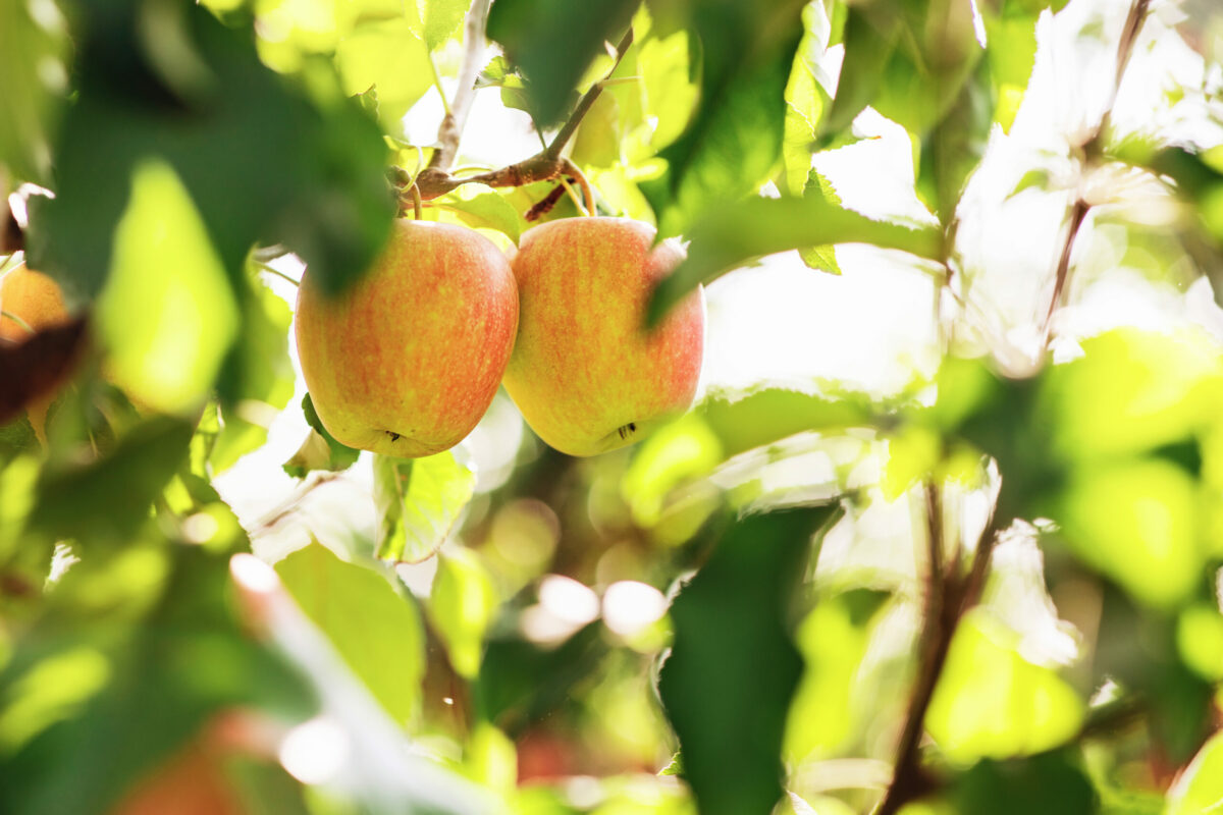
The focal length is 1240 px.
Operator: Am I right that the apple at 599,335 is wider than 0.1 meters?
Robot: no
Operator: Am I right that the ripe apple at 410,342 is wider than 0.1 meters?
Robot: no
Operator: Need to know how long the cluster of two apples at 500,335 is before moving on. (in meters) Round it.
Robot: 0.13
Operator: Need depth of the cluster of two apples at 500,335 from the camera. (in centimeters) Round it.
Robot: 40
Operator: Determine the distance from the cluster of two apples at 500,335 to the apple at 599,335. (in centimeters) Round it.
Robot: 3
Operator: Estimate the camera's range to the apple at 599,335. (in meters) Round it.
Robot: 0.41
